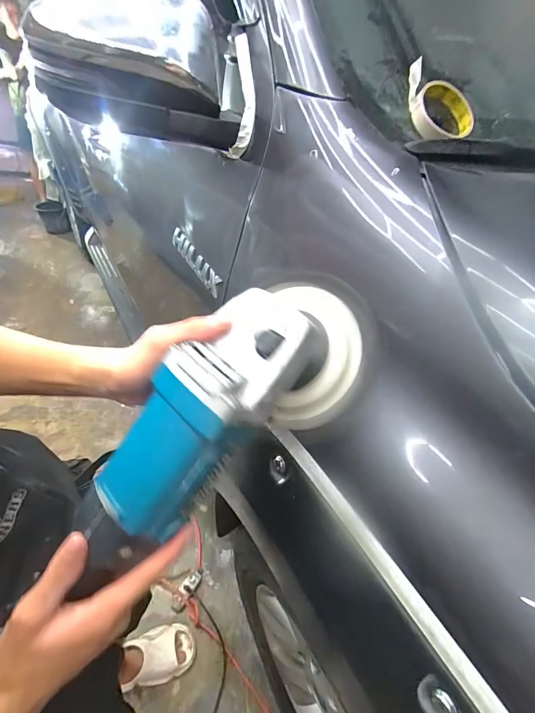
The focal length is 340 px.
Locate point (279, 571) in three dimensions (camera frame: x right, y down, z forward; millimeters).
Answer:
(14, 253, 402)

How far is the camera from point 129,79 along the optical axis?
43.8 cm

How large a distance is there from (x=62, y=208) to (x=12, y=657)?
2.694m

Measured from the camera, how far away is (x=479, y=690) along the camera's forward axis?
237 mm

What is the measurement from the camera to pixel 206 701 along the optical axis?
89.3cm

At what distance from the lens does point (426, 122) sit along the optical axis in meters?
0.452

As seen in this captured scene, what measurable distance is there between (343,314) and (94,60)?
448 mm

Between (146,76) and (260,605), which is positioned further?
(260,605)

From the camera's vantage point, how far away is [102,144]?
3.255 ft

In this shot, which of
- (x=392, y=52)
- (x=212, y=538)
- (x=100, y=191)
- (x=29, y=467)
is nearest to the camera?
(x=29, y=467)

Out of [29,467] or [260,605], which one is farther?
[260,605]

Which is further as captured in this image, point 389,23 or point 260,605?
point 260,605

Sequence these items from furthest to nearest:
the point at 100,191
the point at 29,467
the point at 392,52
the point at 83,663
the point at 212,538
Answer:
the point at 100,191 > the point at 212,538 > the point at 392,52 > the point at 29,467 > the point at 83,663

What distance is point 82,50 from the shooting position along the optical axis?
42.4cm

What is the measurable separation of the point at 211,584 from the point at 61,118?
7.445ft

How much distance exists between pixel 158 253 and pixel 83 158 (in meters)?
0.550

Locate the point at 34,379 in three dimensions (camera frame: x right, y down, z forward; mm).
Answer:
(-201, 20, 295)

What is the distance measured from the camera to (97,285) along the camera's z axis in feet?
6.928

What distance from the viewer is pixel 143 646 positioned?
928mm

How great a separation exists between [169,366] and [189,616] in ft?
3.584

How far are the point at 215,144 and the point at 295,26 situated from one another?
0.247 metres

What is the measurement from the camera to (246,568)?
76.2 centimetres

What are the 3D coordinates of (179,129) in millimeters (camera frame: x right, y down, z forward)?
(-123, -318, 479)
